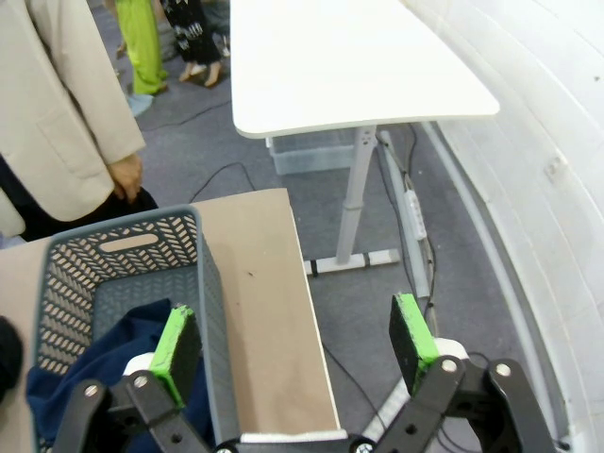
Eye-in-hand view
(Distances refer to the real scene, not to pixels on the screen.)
From pixel x=191, y=230 to pixel x=411, y=51 it is 71.1 centimetres.
Along the optical axis, pixel x=411, y=51 is offset behind pixel x=93, y=404 by 68.0 centimetres.
Comparing how far pixel x=592, y=145 and pixel x=191, y=230 are from the camera, the nearer is pixel x=191, y=230.
The Euclidean distance from pixel x=93, y=404 to pixel x=284, y=88 measures 69.8 centimetres.
